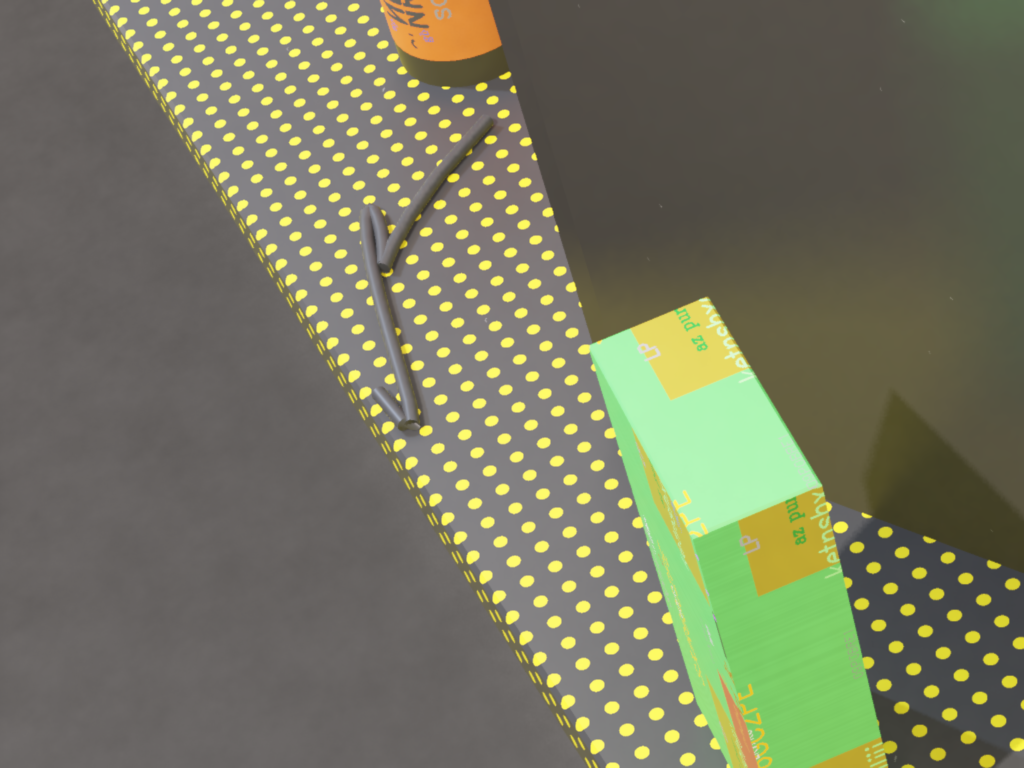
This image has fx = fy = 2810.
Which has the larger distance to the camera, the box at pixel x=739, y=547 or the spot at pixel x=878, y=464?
the spot at pixel x=878, y=464
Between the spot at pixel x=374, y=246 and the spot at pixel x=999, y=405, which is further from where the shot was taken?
the spot at pixel x=374, y=246
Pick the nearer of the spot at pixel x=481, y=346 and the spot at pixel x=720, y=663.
the spot at pixel x=720, y=663
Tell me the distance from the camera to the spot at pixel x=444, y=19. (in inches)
about 46.9 inches
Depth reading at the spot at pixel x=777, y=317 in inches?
about 37.1 inches
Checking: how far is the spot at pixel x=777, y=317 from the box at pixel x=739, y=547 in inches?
about 7.1 inches
